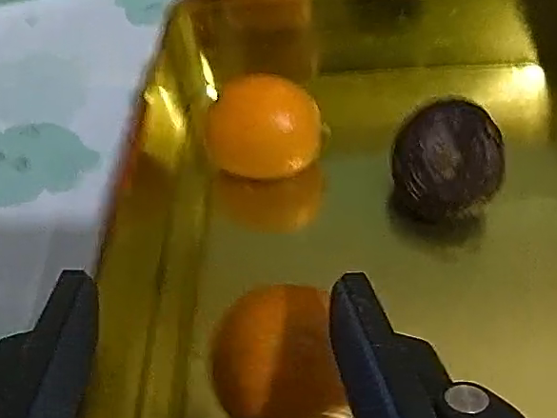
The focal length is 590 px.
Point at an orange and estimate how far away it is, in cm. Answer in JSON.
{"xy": [263, 121], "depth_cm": 19.1}
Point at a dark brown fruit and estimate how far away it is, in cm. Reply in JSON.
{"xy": [447, 151], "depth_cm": 17.3}
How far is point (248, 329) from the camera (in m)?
0.136
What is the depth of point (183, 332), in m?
0.173
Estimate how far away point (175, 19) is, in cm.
20.4
